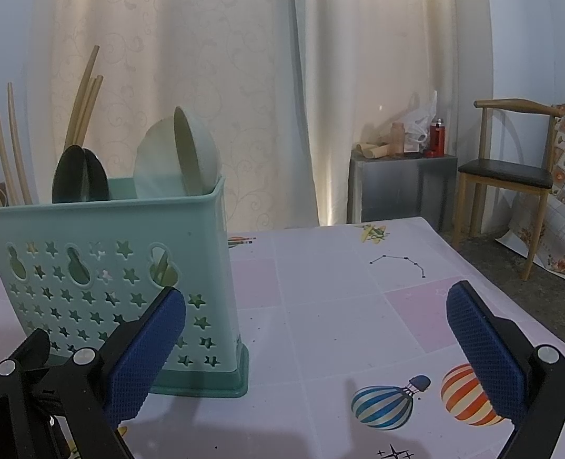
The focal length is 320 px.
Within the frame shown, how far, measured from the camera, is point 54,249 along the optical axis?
133 mm

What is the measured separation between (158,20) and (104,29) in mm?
271

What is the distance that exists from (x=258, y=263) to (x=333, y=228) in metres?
0.132

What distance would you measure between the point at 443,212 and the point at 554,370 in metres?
1.576

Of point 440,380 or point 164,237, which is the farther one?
point 440,380

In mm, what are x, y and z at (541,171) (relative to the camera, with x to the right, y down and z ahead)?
(1135, -228, 1064)

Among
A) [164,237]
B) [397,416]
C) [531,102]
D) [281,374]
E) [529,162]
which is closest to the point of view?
[164,237]

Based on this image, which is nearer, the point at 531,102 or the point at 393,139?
the point at 531,102

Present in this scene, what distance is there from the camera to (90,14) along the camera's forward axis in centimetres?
104.6

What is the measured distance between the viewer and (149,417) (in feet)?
0.584

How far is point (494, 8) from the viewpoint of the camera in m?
1.049

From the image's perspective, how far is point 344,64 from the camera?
1.269 metres

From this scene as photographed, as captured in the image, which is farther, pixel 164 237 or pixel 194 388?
pixel 194 388

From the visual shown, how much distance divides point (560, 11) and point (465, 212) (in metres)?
1.430

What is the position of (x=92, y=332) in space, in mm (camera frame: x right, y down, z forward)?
(-107, 60, 152)

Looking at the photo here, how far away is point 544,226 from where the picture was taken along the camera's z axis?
113.8cm

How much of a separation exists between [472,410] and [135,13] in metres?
1.586

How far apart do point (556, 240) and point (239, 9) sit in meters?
1.744

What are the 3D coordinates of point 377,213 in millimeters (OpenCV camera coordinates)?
(418, -67, 1375)

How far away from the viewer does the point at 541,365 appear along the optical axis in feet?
0.160

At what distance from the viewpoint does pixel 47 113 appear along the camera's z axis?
1.098 m

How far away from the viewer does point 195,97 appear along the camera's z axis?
46.30 inches

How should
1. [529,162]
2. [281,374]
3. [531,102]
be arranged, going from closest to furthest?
[281,374]
[531,102]
[529,162]
